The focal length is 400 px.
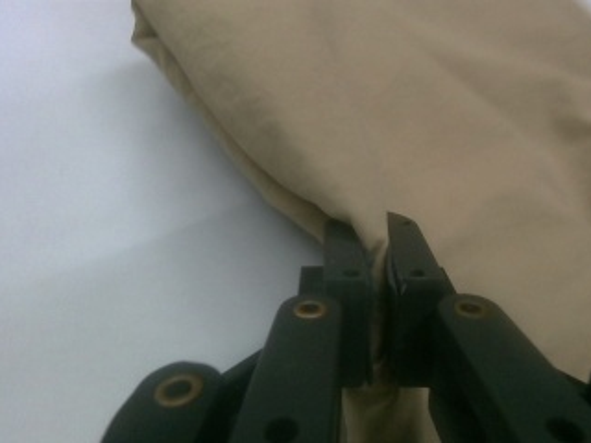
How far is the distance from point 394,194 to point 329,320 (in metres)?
0.069

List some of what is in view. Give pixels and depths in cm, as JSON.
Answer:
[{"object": "tan cloth", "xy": [455, 139], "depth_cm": 14.5}]

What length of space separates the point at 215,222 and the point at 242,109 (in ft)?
0.149

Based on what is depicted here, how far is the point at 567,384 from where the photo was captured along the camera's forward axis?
0.050 m

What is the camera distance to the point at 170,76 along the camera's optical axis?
11.5 cm

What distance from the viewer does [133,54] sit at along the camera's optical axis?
5.93 inches

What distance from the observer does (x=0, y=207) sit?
0.119 metres

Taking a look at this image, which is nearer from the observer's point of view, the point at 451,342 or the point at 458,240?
the point at 451,342

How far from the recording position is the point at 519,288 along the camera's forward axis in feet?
0.361

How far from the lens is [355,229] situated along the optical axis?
95mm

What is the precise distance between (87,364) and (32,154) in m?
0.066

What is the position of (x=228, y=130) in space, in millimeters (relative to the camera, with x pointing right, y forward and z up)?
(-17, 105, 24)

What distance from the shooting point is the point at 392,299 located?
79 millimetres

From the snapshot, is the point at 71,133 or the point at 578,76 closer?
the point at 71,133

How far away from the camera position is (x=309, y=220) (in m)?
0.107

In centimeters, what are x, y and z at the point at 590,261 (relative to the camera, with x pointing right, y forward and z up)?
(9.2, 11.7, -1.2)

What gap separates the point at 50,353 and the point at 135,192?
5.0cm

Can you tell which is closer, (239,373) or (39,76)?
(239,373)
